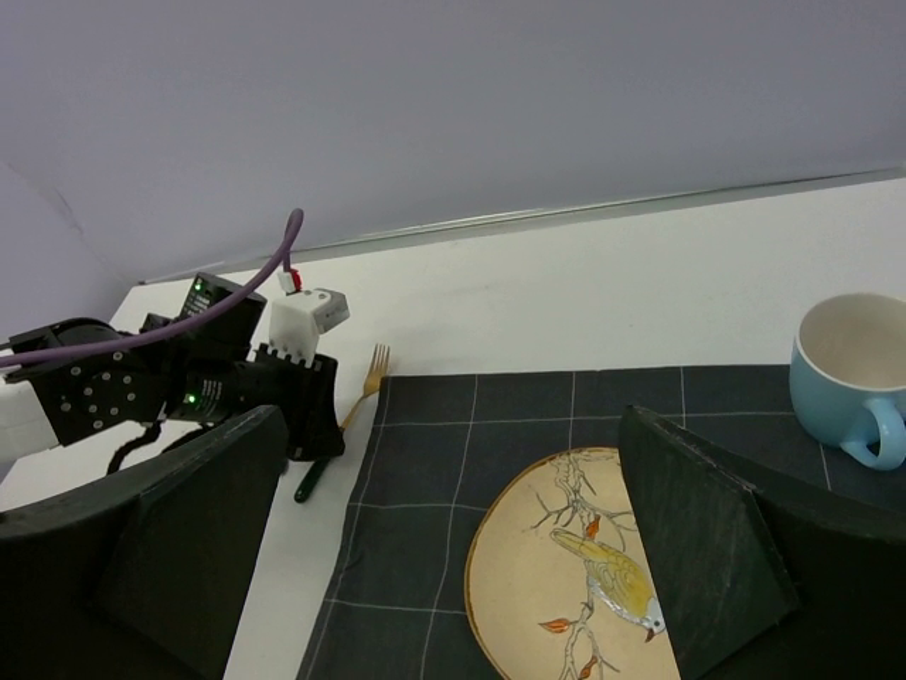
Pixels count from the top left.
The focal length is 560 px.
On which side of the ceramic mug, right or left as the camera sees it, should a brace go so it doesn't tip when the gripper pushes it sideways?
right
For the ceramic mug to be kept by the crop, which half of the frame should be trimmed off, right or left?
left
